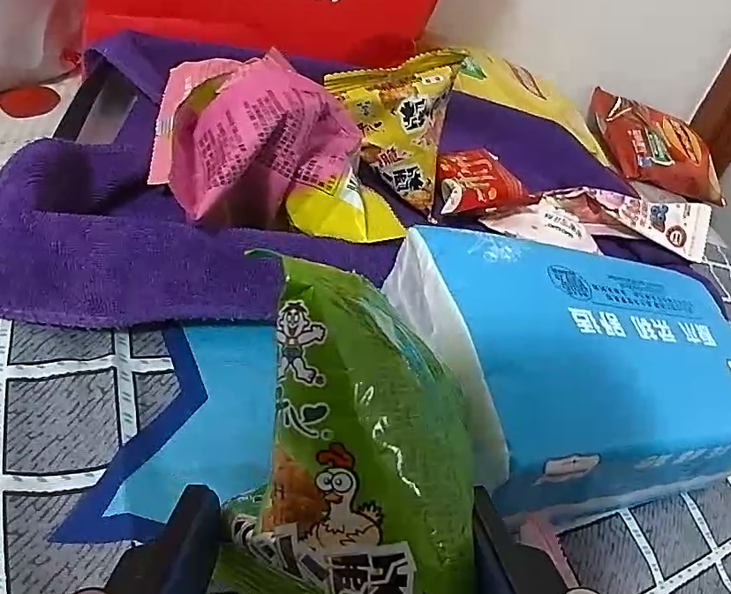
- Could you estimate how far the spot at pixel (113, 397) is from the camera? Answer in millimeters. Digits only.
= 150
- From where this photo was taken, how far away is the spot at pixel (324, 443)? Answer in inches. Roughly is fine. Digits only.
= 4
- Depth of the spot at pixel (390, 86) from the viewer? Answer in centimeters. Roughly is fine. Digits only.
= 24
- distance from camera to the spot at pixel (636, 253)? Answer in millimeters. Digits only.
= 304
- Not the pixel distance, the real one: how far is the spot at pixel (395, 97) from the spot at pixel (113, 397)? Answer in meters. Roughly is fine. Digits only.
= 0.17
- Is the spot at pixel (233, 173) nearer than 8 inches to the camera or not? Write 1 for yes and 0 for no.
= 1
